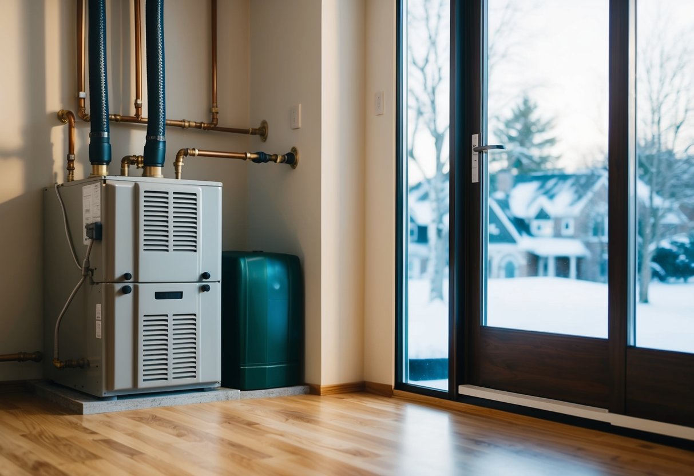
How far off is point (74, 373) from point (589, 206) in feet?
7.27

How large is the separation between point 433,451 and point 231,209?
2.00m

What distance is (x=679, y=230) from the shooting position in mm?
2508

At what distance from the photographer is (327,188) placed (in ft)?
11.7

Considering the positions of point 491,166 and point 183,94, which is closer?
point 491,166

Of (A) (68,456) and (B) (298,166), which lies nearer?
(A) (68,456)

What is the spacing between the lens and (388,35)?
3.60 metres

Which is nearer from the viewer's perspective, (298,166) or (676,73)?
(676,73)

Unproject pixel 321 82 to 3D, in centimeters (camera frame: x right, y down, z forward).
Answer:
(-12, -73, 357)

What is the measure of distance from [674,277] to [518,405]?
81 centimetres

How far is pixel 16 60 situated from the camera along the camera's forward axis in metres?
3.44

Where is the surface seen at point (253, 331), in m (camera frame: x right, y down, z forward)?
(-0.42, 0.42, 3.44)

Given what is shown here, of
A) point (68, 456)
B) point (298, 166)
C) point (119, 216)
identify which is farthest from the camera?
point (298, 166)

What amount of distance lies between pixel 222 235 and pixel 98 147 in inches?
35.5

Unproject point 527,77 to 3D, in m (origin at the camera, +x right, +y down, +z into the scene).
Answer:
(0.73, -0.65, 3.05)

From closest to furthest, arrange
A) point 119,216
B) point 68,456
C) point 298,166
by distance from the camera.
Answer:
1. point 68,456
2. point 119,216
3. point 298,166

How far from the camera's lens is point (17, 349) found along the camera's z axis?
11.3ft

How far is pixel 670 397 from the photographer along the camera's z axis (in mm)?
2518

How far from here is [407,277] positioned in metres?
3.52

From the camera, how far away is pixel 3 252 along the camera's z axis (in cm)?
342

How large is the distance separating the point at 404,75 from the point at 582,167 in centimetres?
108

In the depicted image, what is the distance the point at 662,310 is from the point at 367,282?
148cm

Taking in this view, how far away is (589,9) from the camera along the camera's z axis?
2.83m
